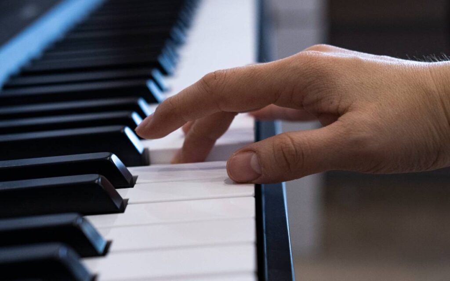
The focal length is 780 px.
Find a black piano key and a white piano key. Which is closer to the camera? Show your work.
Black piano key: at (82, 77), depth ≈ 41.7 cm
White piano key: at (178, 211), depth ≈ 28.1 cm
Depths: 28.1 < 41.7
Answer: white piano key
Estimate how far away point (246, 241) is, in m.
0.259
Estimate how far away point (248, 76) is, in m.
0.315
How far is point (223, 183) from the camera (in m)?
0.303
